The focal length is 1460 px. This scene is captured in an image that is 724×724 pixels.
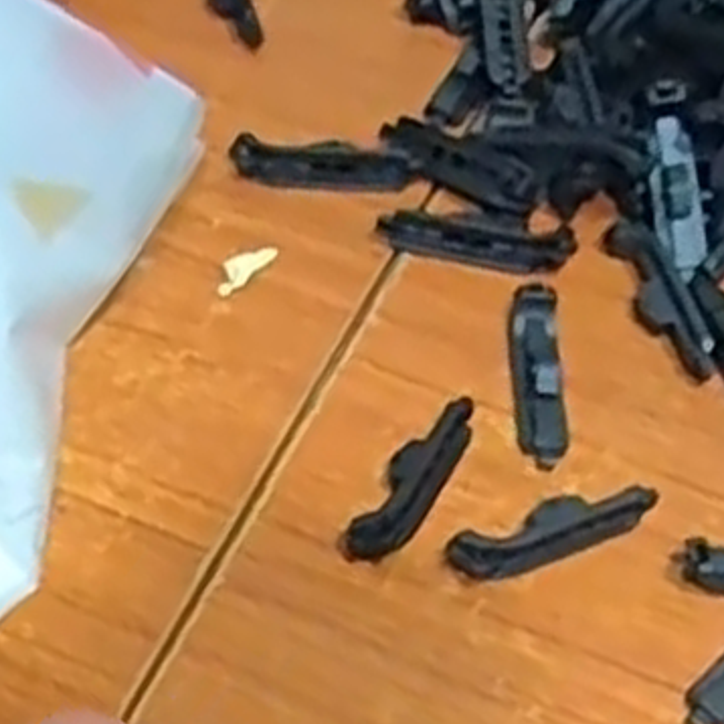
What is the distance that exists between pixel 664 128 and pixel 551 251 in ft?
0.208

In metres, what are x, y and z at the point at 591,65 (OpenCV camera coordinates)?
(0.091, -0.118, 0.616)

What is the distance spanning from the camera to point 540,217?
595 millimetres

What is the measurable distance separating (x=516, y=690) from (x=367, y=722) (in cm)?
5.0

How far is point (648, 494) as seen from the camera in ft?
1.690

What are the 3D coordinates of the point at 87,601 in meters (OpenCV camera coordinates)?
(-0.090, 0.079, 0.472)

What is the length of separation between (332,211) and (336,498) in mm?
140

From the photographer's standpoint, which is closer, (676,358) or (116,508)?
(116,508)

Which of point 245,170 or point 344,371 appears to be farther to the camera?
point 245,170

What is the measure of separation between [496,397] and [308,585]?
4.19 inches

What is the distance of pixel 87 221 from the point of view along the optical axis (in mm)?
488

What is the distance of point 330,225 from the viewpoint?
0.591 meters

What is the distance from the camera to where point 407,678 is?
47.1cm

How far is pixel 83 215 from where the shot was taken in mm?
486

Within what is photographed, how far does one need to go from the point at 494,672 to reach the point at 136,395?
0.163 meters

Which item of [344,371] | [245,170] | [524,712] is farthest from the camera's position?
[245,170]

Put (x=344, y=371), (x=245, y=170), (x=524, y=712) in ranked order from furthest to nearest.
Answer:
(x=245, y=170)
(x=344, y=371)
(x=524, y=712)

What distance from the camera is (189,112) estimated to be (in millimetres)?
510

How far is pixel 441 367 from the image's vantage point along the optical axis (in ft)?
1.806

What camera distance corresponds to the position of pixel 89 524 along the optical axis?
49.1 cm

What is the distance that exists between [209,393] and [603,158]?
0.585ft

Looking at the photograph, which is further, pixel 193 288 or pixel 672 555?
pixel 193 288

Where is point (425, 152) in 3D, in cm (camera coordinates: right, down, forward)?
(2.5, -8.4, 60.9)
